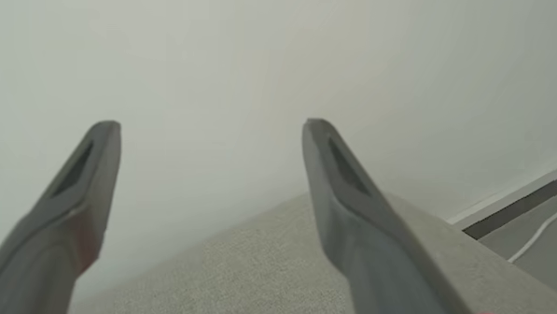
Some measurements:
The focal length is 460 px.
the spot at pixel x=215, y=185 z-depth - 56.3 centimeters
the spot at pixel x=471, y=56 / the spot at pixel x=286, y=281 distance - 43.9 centimeters
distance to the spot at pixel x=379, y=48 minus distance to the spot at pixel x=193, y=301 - 20.1 centimeters
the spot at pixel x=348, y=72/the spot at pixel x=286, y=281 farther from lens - The spot at pixel x=348, y=72
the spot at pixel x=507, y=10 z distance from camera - 64.2 centimeters
